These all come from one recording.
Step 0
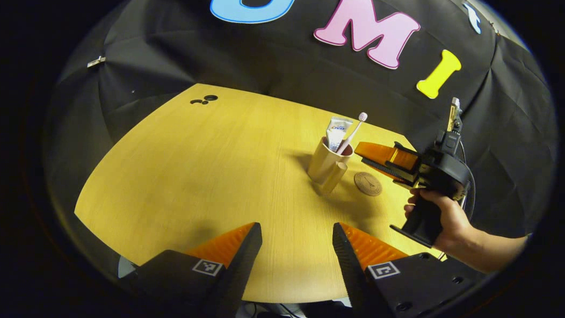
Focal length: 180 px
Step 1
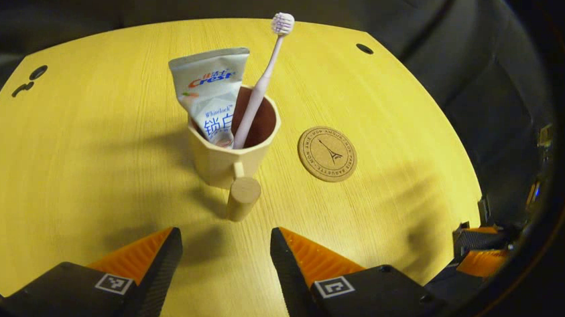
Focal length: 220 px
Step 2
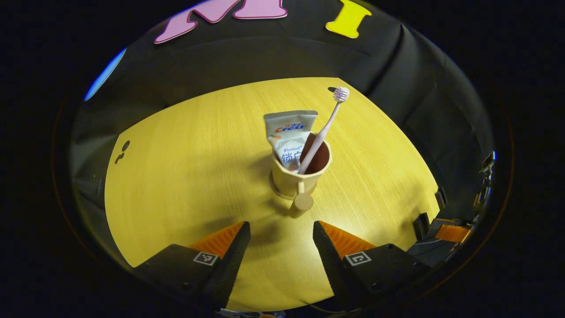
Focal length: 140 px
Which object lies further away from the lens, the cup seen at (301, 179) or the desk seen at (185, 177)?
The desk.

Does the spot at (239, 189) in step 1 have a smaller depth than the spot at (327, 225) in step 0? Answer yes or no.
Yes.

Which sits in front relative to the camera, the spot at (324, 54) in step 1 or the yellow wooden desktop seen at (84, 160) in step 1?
The yellow wooden desktop seen at (84, 160) in step 1.

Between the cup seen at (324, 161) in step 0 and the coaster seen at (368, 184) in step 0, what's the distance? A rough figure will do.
About 173 millimeters.

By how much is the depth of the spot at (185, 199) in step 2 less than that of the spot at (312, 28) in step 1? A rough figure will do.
268 millimeters.

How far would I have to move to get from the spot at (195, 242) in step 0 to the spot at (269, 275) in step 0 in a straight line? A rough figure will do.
About 127 millimeters.

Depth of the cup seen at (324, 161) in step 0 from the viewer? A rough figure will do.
About 349 millimeters.

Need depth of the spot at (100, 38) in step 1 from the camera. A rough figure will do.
About 286 millimeters.

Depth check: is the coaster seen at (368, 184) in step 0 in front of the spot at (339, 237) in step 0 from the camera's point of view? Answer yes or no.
No.

